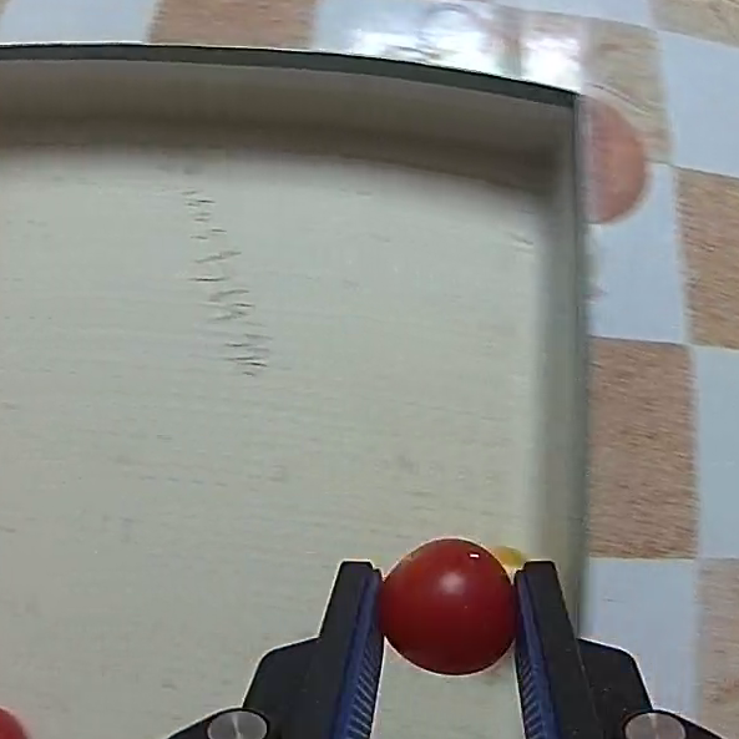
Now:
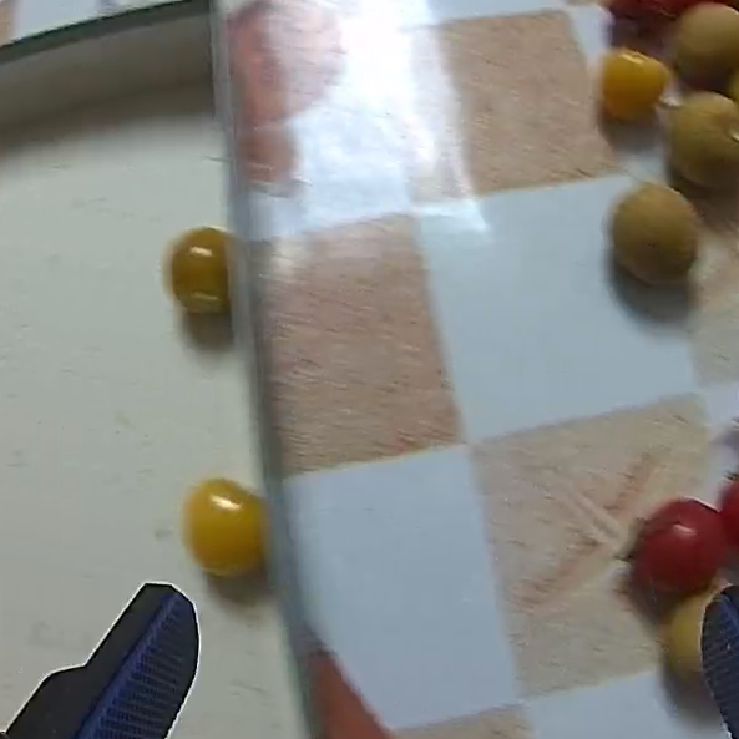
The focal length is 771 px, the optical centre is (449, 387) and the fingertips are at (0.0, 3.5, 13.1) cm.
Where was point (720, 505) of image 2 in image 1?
out of view
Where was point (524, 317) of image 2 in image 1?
out of view
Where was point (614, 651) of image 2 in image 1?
out of view
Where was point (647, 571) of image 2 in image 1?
out of view
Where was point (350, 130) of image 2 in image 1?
[645, 254]
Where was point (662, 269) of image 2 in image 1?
out of view
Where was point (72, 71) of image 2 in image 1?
[410, 106]
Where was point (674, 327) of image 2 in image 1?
out of view
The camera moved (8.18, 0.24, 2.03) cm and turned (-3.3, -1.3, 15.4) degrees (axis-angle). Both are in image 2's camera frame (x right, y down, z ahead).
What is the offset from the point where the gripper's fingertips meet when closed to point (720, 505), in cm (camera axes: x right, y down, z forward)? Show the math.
Same point in image 1: out of view, so can't triangulate
Depth by eye ≈ 17.8 cm
Right of the camera ≈ 6.6 cm
Down from the camera ≈ 2.9 cm
From the fingertips = (right, down, depth) - fingertips = (6.6, 2.9, 17.8) - (0.0, 3.5, 13.1) = (6.6, -0.6, 4.7) cm
Between the fingers? no
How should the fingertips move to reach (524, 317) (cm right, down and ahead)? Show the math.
Same point in image 1: out of view, so can't triangulate
Depth by eye ≈ 20.1 cm
Right of the camera = (x - centre x) × depth / focal length = (524 - 449) × 20.1 / 771 = 2.0 cm
Down from the camera = (y - centre y) × depth / focal length = (317 - 387) × 20.1 / 771 = -1.8 cm
From the fingertips = (right, down, depth) - fingertips = (2.0, -1.8, 20.1) - (0.0, 3.5, 13.1) = (2.0, -5.3, 7.0) cm
Between the fingers? no
